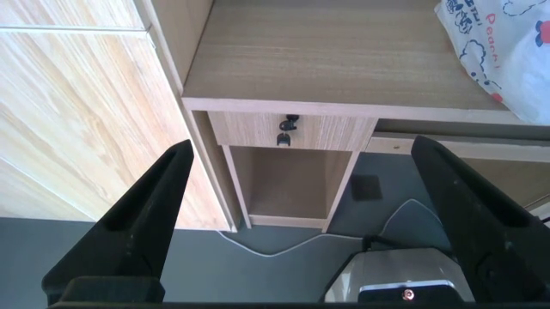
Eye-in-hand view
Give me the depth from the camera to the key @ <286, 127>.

roughly 48.1 cm

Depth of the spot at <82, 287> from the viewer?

roughly 6.6 cm

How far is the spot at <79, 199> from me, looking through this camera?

roughly 84.7 cm

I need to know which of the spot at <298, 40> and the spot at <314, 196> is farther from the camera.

the spot at <314, 196>

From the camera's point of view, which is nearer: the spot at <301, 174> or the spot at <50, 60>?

the spot at <50, 60>

